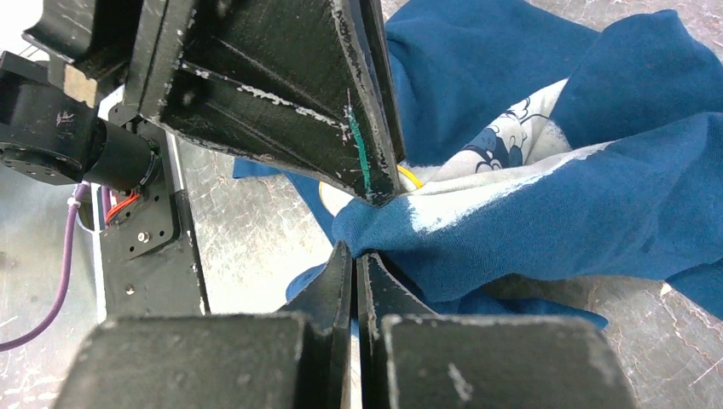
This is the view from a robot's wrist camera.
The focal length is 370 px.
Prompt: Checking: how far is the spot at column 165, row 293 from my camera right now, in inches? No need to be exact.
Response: approximately 14 inches

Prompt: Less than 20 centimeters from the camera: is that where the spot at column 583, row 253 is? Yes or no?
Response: yes

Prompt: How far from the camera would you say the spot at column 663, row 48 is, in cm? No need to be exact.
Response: approximately 22 centimeters

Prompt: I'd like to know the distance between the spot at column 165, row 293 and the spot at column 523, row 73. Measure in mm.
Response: approximately 371 millimeters

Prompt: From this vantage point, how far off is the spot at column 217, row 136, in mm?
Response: approximately 113 millimeters

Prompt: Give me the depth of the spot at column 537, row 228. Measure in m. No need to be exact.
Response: approximately 0.14 meters

